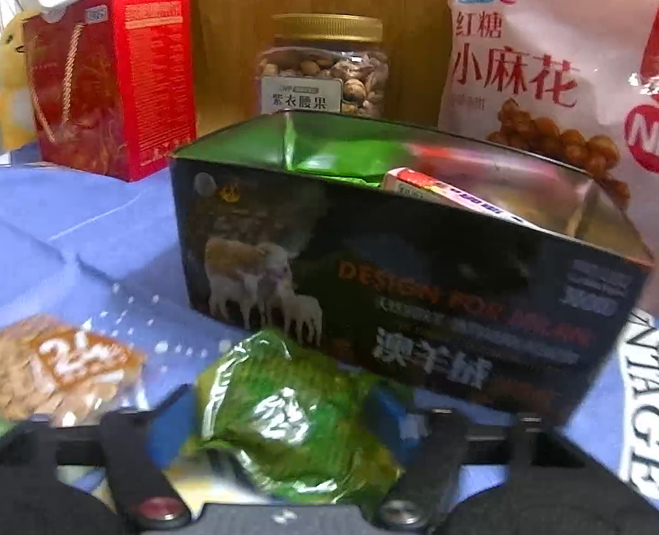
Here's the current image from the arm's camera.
Would the point at 398,142 be more than 0.58 m from the camera in this shot? Answer: No
By how much does the camera's distance to the point at 391,41 exceed its distance to the point at 289,37, in meters? Answer: 0.049 m
What is the depth value of the dark open box at 401,293, in meters? Answer: 0.152 m
What's the 3D distance the point at 373,306 to the blue cloth at 19,229, in meters? Answer: 0.300 m
At which pixel can you see a pink snack bag, and how far away, in meters? Answer: 565,82, 0.208 m
